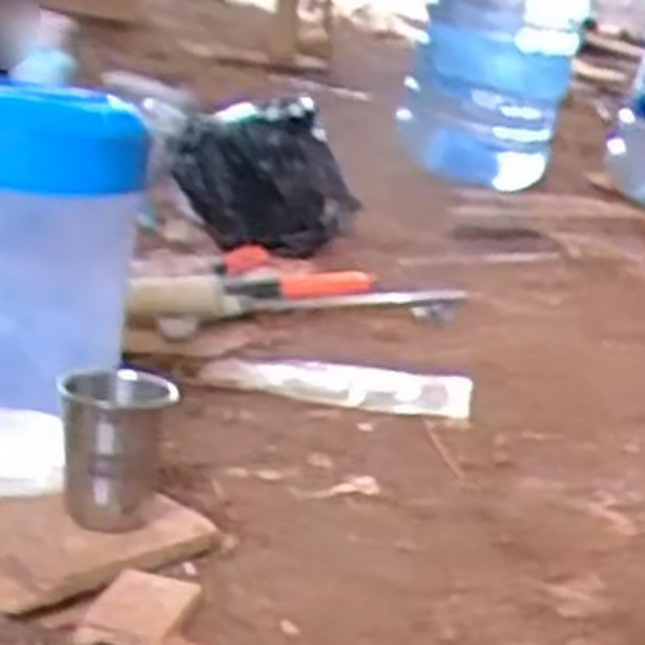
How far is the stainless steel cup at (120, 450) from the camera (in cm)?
80.5
